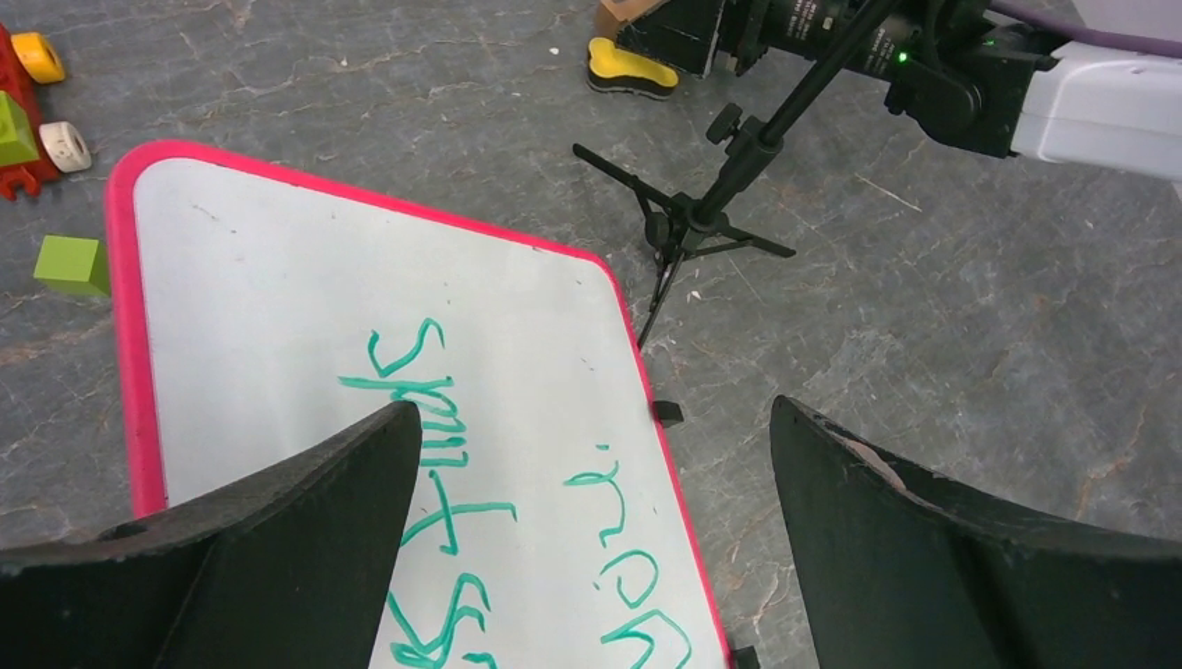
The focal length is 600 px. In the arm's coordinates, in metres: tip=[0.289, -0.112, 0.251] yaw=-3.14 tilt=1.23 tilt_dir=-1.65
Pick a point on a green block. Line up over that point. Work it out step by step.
Green block: at (71, 261)
Where the gripper would land: (529, 473)
Error right in the image ≈ -0.243 m
Error up in the image ≈ 0.114 m
Image right, in the arm's axes = (cos(yaw), sin(yaw)) = (cos(-3.14), sin(-3.14)) = (-1.000, -0.002)
Image up, in the arm's axes = (-sin(yaw), cos(yaw)) = (0.002, -1.000)
Move = error right × image right + error up × image up = -0.243 × (-1.000, -0.002) + 0.114 × (0.002, -1.000) = (0.243, -0.114) m
New position = tip + move = (0.289, -0.112) + (0.243, -0.114) = (0.532, -0.226) m
Length of the move = √(0.243² + (-0.114)²) = 0.268 m
Lined up to begin with (within 0.02 m)? 0.268 ≥ 0.02, so no
